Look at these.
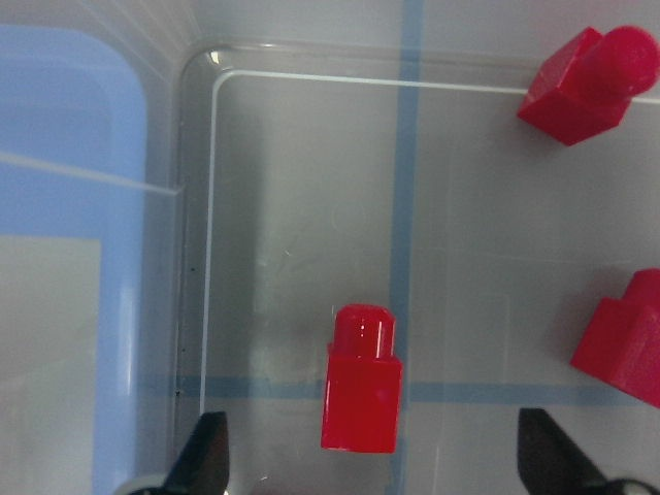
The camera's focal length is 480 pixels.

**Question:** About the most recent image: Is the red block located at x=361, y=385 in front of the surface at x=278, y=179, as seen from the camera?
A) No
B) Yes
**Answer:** B) Yes

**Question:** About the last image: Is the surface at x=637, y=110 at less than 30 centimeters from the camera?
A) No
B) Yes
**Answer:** B) Yes

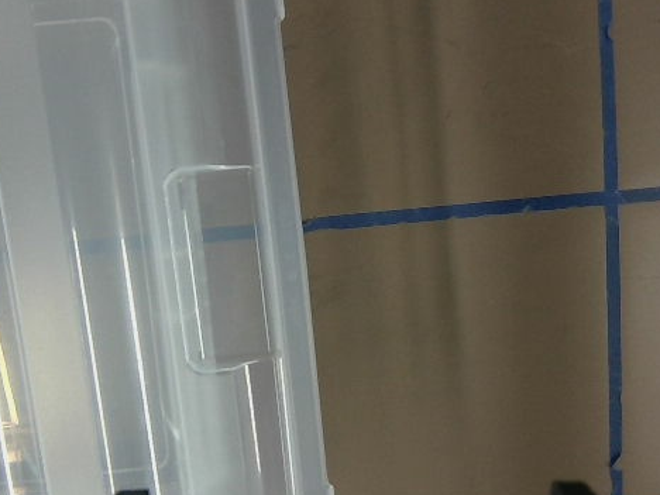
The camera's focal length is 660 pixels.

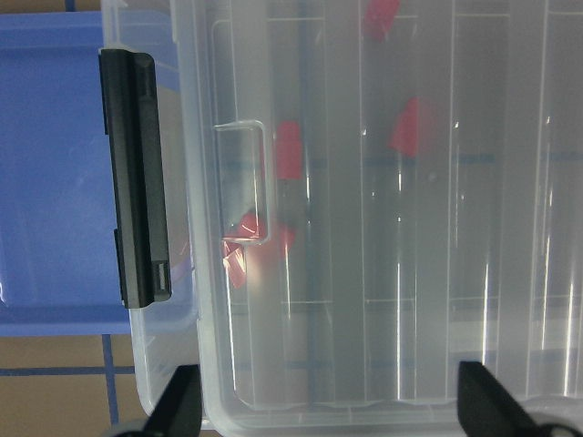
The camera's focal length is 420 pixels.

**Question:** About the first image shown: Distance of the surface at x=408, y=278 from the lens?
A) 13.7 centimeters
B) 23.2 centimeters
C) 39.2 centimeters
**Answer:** B) 23.2 centimeters

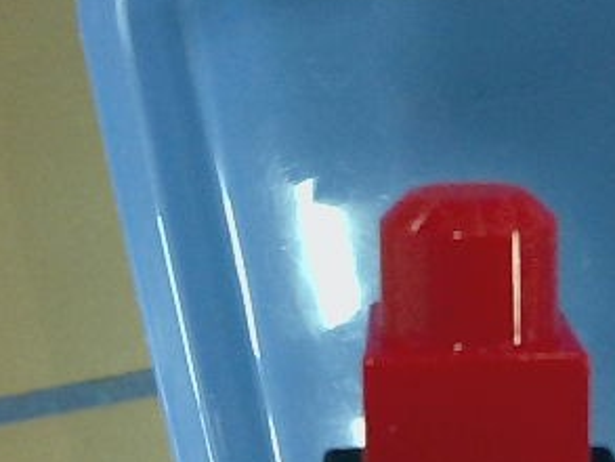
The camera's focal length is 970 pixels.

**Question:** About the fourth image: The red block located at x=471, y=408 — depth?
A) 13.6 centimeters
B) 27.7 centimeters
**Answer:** A) 13.6 centimeters

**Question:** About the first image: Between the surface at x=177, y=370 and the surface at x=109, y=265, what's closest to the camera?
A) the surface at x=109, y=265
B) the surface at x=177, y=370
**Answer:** A) the surface at x=109, y=265

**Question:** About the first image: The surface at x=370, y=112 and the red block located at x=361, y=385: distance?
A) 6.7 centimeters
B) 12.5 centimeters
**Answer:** B) 12.5 centimeters

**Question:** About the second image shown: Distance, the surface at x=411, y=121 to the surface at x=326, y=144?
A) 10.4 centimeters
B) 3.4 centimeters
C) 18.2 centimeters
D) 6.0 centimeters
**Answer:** D) 6.0 centimeters

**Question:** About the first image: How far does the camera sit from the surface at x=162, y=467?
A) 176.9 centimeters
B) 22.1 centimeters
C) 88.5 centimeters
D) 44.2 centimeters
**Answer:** B) 22.1 centimeters

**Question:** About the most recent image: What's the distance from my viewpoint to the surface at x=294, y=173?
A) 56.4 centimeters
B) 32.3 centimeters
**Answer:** B) 32.3 centimeters

